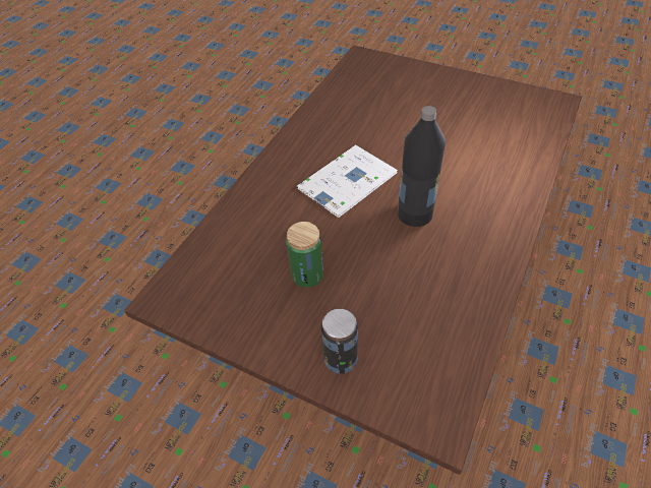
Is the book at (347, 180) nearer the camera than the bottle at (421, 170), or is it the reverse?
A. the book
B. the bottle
B
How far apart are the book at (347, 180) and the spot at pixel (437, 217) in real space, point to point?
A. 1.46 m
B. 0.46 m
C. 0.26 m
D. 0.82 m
C
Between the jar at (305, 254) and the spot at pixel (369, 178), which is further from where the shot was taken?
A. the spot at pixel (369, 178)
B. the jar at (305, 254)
A
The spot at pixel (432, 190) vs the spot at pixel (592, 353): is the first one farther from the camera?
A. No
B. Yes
A
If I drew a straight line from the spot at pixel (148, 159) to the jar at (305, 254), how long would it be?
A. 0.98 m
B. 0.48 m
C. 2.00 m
C
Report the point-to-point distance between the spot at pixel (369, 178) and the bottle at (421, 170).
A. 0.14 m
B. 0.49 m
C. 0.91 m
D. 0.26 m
D
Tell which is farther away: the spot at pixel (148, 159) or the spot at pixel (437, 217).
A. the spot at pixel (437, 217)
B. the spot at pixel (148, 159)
B
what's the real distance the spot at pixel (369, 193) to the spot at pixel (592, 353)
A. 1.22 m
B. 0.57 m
A
